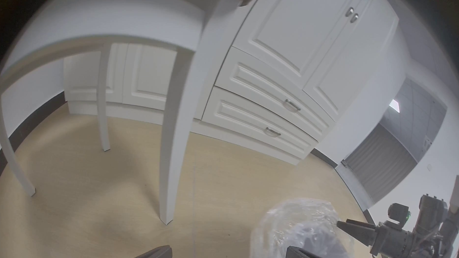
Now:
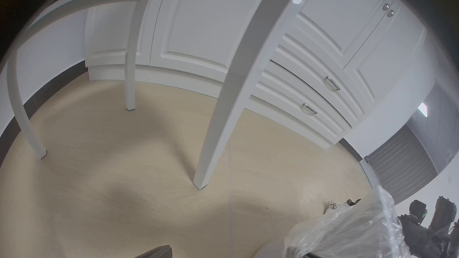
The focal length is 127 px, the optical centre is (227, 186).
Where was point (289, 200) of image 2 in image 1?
[252, 224]
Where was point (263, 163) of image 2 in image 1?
[226, 192]
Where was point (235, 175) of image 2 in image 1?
[198, 207]
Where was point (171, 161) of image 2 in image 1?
[141, 201]
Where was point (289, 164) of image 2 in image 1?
[253, 188]
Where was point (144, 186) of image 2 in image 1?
[120, 224]
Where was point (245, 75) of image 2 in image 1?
[169, 153]
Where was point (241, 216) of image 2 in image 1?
[204, 244]
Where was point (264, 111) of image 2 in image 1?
[231, 138]
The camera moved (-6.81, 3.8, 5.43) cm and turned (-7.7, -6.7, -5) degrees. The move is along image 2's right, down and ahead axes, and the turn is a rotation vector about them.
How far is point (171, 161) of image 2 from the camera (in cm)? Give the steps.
In image 1: (141, 201)
Lens distortion: too large to triangulate
Depth: about 28.9 cm
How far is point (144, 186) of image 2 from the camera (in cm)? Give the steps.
In image 1: (120, 224)
Lens distortion: too large to triangulate
Depth: about 23.7 cm
